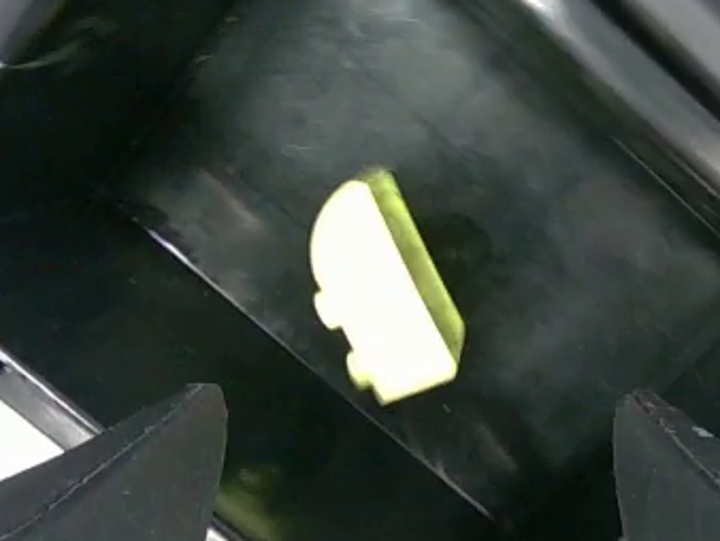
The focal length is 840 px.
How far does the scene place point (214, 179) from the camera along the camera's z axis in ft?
0.71

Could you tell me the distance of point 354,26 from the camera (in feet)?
0.67

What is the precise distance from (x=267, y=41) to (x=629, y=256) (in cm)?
10.3

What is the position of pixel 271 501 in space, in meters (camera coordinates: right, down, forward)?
(-0.018, 0.047, 0.171)

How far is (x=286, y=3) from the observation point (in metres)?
0.20

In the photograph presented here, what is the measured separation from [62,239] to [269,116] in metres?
0.06

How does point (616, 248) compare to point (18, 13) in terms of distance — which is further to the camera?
point (616, 248)

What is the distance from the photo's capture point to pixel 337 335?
8.70 inches

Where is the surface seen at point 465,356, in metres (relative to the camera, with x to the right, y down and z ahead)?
(0.028, 0.023, 0.216)

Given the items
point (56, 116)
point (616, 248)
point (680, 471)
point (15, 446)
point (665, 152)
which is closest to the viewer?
point (680, 471)

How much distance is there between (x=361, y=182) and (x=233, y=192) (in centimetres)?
5.0

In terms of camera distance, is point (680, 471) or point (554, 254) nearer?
point (680, 471)

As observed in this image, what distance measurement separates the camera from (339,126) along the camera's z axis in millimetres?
209

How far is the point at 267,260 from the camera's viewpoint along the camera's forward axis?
0.22 m

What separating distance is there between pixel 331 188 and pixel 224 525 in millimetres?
90

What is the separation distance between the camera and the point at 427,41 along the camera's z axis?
0.658 feet

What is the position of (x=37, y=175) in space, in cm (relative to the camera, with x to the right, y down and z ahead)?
(-6.8, -2.0, 18.4)

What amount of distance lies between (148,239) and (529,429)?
0.11 metres

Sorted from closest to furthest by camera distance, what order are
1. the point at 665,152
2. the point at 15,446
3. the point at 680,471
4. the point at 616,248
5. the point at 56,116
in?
1. the point at 680,471
2. the point at 665,152
3. the point at 56,116
4. the point at 616,248
5. the point at 15,446

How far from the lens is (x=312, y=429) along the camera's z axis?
0.664 feet

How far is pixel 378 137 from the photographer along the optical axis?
0.682 ft
